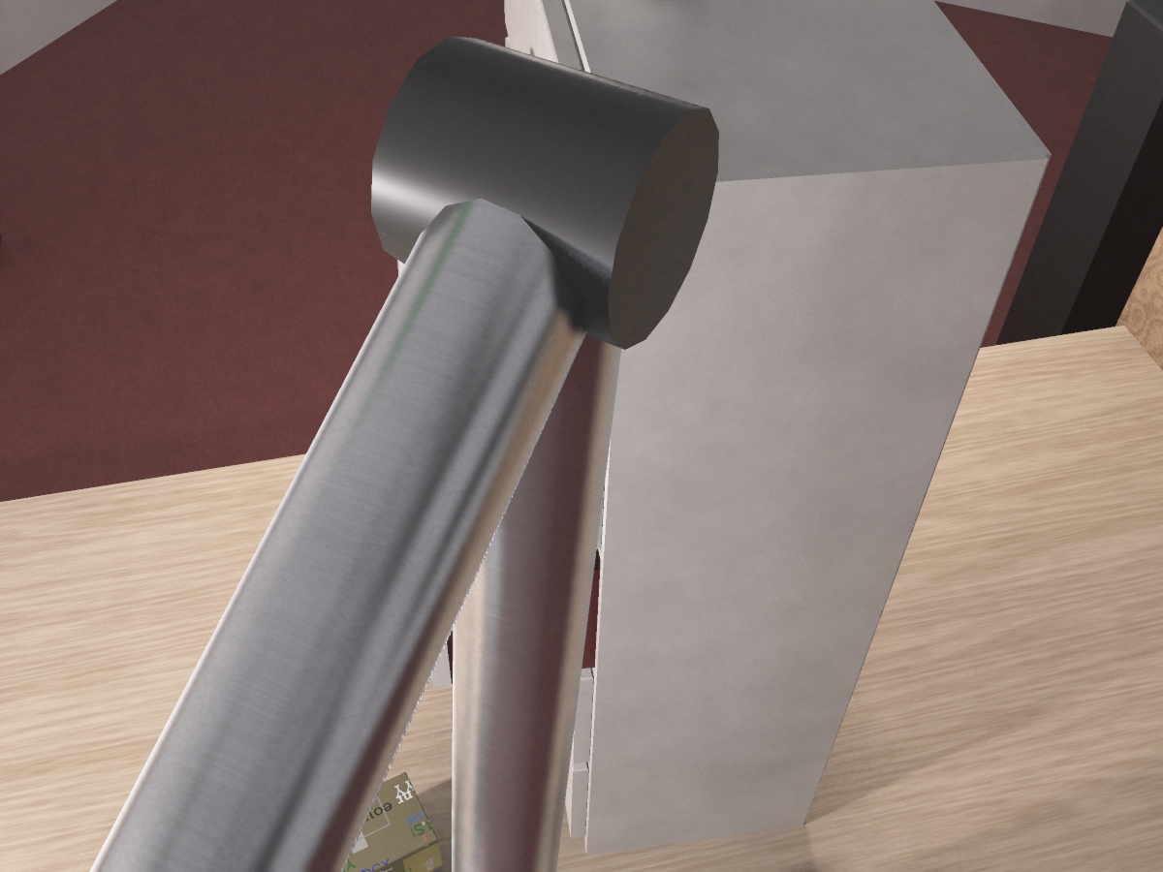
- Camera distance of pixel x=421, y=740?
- Around 1.00 m.
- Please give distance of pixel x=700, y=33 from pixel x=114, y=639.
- My estimate is 0.80 m.
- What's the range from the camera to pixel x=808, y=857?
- The depth is 0.93 m.
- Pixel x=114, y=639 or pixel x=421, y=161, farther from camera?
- Pixel x=114, y=639, it's more distant.
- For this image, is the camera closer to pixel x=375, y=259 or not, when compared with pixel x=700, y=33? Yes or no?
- No.
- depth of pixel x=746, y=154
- The camera is 0.48 m from pixel x=746, y=154.
